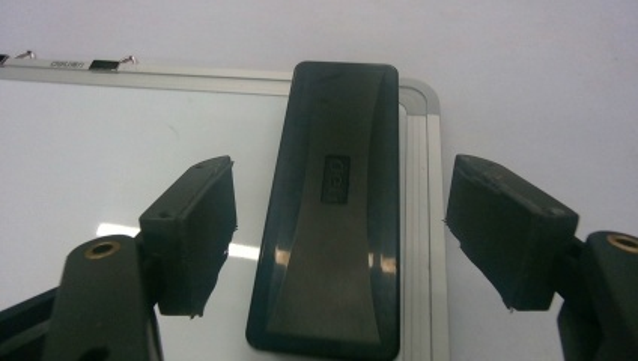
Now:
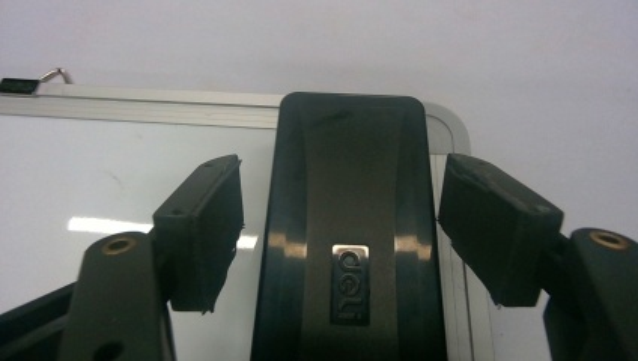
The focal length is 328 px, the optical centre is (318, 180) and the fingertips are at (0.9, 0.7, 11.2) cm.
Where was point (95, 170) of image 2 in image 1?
[158, 124]
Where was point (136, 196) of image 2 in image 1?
[188, 144]
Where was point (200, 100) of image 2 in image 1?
[235, 75]
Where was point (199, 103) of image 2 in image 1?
[234, 77]
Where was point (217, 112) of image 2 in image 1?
[247, 83]
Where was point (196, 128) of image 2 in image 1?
[232, 96]
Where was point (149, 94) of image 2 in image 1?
[198, 71]
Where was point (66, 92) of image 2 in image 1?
[138, 69]
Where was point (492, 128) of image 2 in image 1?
[463, 101]
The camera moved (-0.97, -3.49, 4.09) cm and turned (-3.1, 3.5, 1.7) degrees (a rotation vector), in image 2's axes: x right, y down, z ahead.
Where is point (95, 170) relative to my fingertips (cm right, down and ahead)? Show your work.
Match in image 1: (158, 124)
Lens distortion: small
With the camera's turn undone = (158, 124) rotated by (3.1, -3.5, -1.7) degrees = (129, 109)
Parallax in y = 109 - 170 = -61 px
Pixels from centre = 109 - 180 = -71 px
Depth = (focal length * move down - pixels from centre * move ahead) / parallax = (328 * (-3.49) - (-71) * 4.09) / (-61) = (-1144.72 - (-290.39)) / (-61) = -854.33 / (-61) = 14.0 cm
Right of the camera = (x - centre x) * depth / focal length = (95 - 318) * 14.0 / 328 = -9.5 cm
Down from the camera = (y - centre y) * depth / focal length = (170 - 180) * 14.0 / 328 = -0.4 cm
From the fingertips = (right, down, depth) - fingertips = (-9.5, -0.4, 14.0) - (0.9, 0.7, 11.2) = (-10.4, -1.1, 2.8) cm
Between the fingers? no
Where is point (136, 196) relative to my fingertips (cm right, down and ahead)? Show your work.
Match in image 1: (188, 144)
Lens distortion: small
With the camera's turn undone = (188, 144) rotated by (3.1, -3.5, -1.7) degrees = (162, 129)
Parallax in y = 129 - 196 = -67 px
Pixels from centre = 129 - 180 = -51 px
Depth = (focal length * move down - pixels from centre * move ahead) / parallax = (328 * (-3.49) - (-51) * 4.09) / (-67) = (-1144.72 - (-208.59)) / (-67) = -936.13 / (-67) = 14.0 cm
Right of the camera = (x - centre x) * depth / focal length = (136 - 318) * 14.0 / 328 = -7.8 cm
Down from the camera = (y - centre y) * depth / focal length = (196 - 180) * 14.0 / 328 = 0.7 cm
From the fingertips = (right, down, depth) - fingertips = (-7.8, 0.7, 14.0) - (0.9, 0.7, 11.2) = (-8.7, 0.0, 2.8) cm
Between the fingers? no
